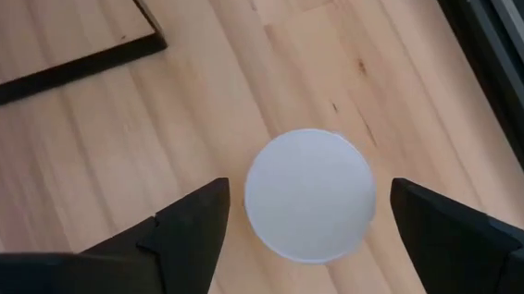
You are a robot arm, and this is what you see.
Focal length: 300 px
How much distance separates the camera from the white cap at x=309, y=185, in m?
0.104 m or so.
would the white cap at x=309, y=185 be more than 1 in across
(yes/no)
Yes.
